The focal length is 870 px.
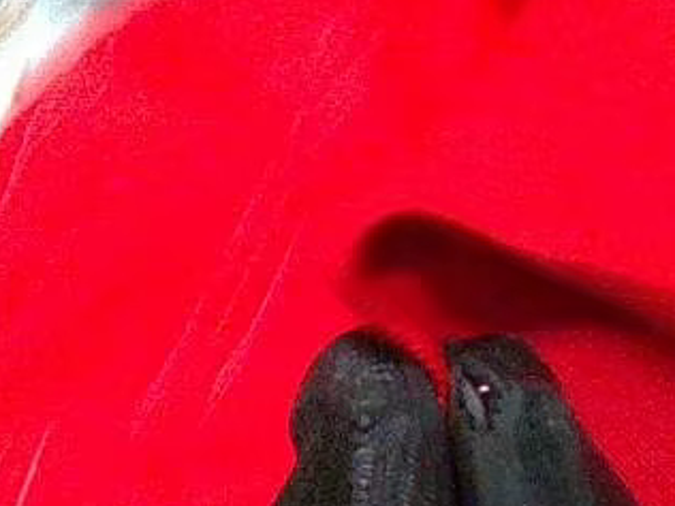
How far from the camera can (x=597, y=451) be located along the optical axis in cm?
7.1

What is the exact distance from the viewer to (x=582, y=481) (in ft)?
0.215

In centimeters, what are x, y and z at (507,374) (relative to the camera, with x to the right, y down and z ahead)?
(1.5, 1.1, 7.7)

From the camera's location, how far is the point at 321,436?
72mm

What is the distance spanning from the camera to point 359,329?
9.0cm

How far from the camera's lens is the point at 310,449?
7.3 cm

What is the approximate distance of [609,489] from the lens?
0.066 meters

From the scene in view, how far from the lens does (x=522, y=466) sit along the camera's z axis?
0.067 metres

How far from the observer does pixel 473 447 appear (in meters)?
0.071

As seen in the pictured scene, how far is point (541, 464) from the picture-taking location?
0.219ft
